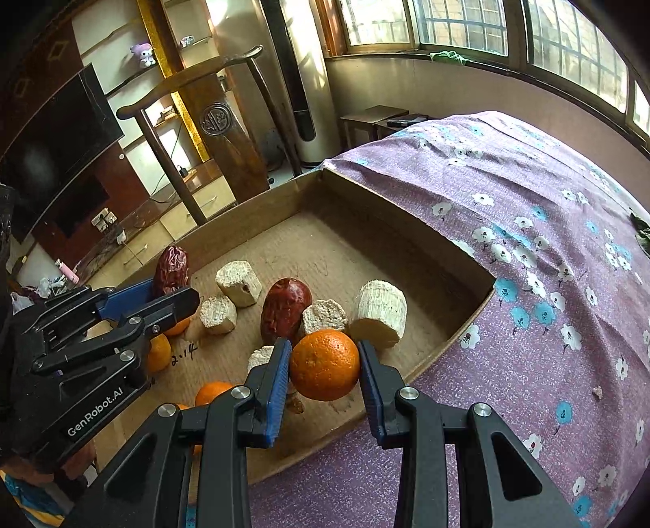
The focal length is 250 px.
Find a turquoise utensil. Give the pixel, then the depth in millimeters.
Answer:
No turquoise utensil in view, so I can't say.
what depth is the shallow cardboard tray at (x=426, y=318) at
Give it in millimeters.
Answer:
161mm
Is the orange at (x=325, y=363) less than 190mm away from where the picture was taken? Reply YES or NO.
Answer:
YES
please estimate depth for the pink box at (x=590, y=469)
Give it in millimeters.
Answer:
I don't see any pink box in this image.
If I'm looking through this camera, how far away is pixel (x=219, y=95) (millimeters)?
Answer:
519mm
